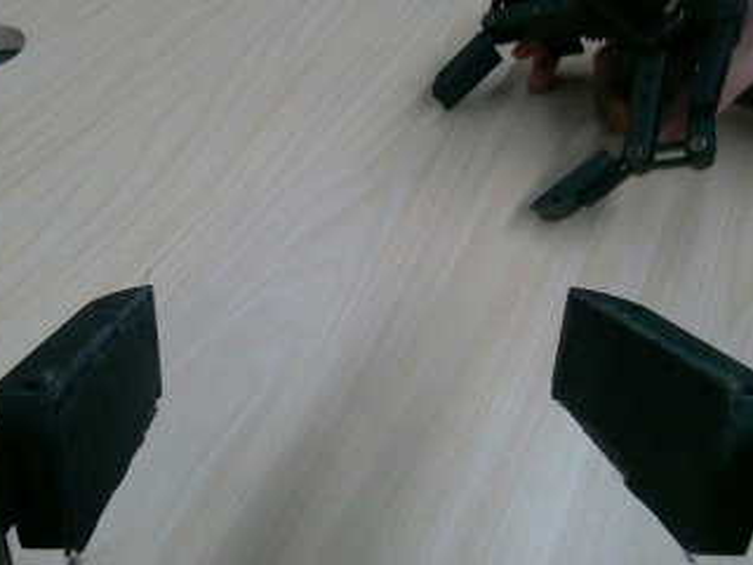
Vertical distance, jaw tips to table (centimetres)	10.3
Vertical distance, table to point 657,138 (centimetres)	5.1
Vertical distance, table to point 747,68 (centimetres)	6.2
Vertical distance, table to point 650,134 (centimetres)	5.5
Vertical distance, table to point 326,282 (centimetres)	0.0
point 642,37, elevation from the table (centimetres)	7.3
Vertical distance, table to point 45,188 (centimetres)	0.0
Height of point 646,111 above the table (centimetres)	5.9
